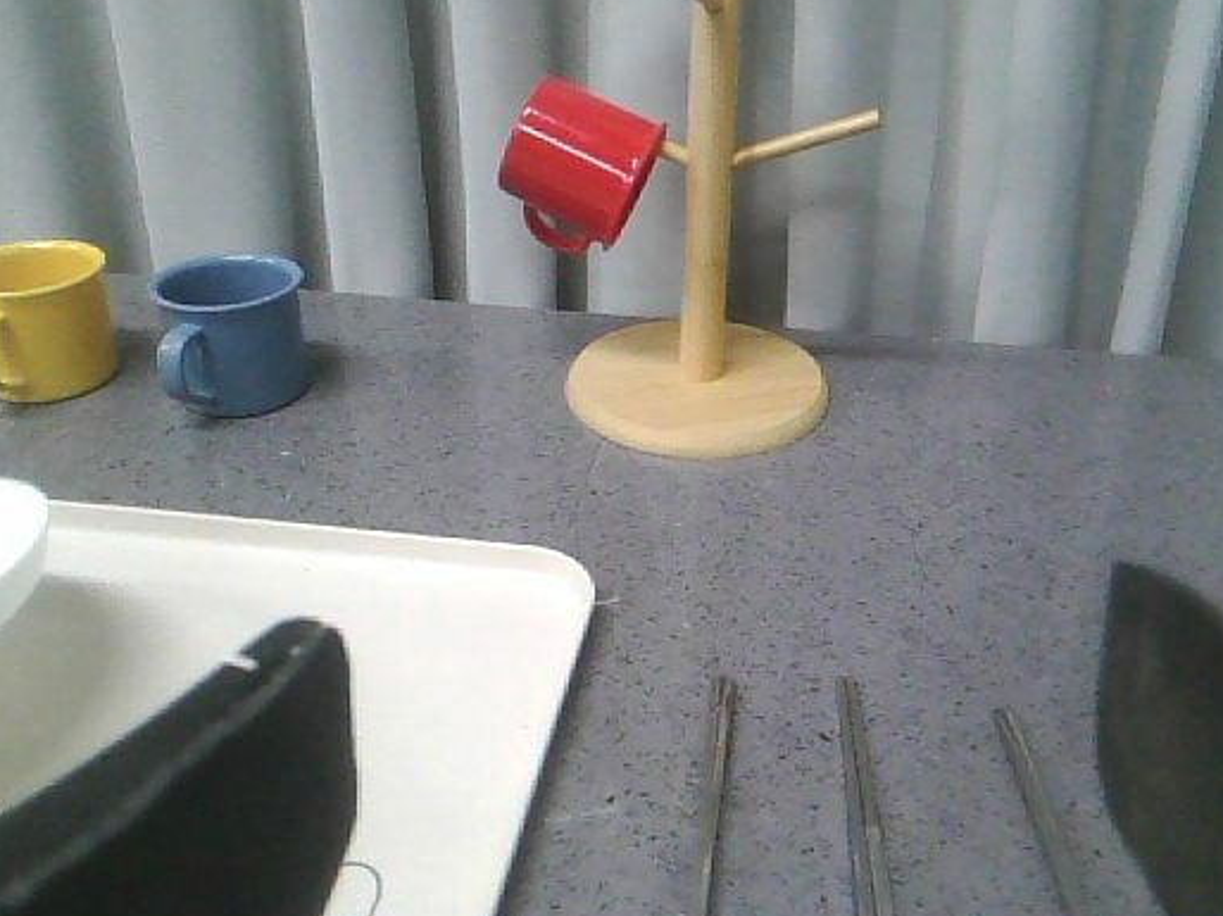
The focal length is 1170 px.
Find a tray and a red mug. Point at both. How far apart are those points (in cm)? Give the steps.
Tray: pixel (462, 631), depth ≈ 47.8 cm
Red mug: pixel (579, 160), depth ≈ 59.6 cm
Gap across the image ≈ 21.6 cm
Depth gap = 59.6 - 47.8 = 11.8 cm
Total distance = sqrt(gap across the image^2 + depth gap^2) = sqrt(21.6^2 + 11.8^2) = 24.6 cm
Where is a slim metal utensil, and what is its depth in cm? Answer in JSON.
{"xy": [864, 822], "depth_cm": 40.1}
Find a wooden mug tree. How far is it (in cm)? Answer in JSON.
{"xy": [700, 386], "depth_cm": 65.5}
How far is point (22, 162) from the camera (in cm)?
78.2
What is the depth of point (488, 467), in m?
0.591
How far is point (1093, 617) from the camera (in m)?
0.508
